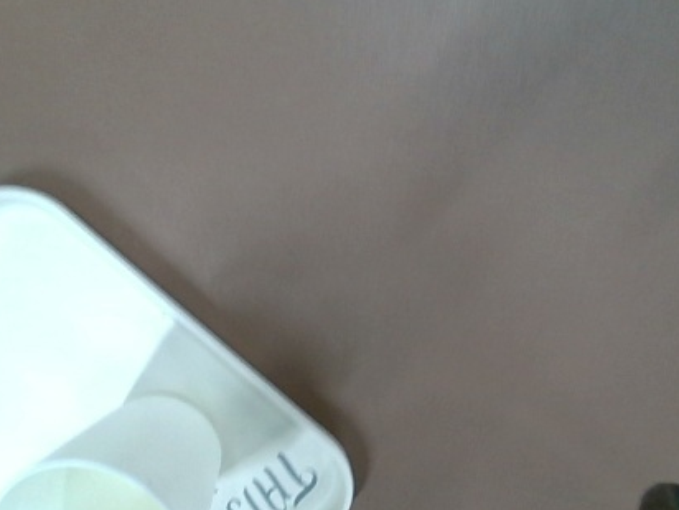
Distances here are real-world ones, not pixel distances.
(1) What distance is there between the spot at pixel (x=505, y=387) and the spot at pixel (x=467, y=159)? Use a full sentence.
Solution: The direct distance between the spot at pixel (x=505, y=387) and the spot at pixel (x=467, y=159) works out to 10.3 cm.
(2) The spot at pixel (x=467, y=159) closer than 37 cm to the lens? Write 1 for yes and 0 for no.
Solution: 1
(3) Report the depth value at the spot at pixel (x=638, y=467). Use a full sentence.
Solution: As far as I can tell, the spot at pixel (x=638, y=467) is 28.6 cm from the camera.
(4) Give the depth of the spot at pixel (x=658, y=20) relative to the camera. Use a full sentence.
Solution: From the lens, the spot at pixel (x=658, y=20) is about 25.0 cm away.
